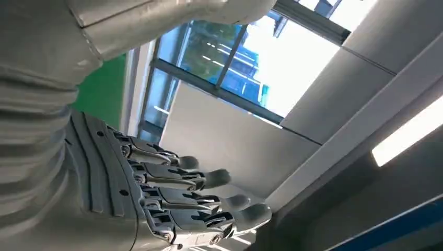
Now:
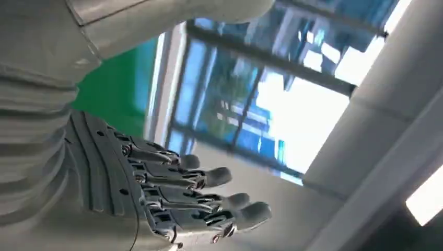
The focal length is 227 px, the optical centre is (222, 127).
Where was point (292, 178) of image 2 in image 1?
[273, 122]
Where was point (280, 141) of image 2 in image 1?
[265, 86]
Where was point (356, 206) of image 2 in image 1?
[327, 151]
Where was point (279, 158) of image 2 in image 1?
[262, 102]
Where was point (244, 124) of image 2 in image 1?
[230, 66]
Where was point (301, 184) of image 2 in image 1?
[281, 128]
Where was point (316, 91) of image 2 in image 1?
[308, 36]
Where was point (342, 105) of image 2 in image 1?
[331, 53]
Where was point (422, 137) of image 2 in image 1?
[399, 91]
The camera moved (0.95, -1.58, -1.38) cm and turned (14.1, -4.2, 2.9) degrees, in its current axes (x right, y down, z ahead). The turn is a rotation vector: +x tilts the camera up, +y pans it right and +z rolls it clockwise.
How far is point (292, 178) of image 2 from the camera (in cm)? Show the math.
Same point in image 1: (273, 122)
Lens distortion: small
With the camera's turn undone = (273, 122) rotated by (-14.1, 4.2, -2.9) degrees = (293, 176)
Disparity in y = 176 − 178 = -2 px, too small to triangulate
Estimated depth ≈ 306.0 cm
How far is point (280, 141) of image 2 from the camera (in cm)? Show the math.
Same point in image 1: (265, 86)
Lens distortion: small
With the camera's turn undone = (265, 86) rotated by (-14.1, 4.2, -2.9) degrees = (281, 140)
Disparity in x = 281 − 280 = 1 px, too small to triangulate
Estimated depth ≈ 298.9 cm
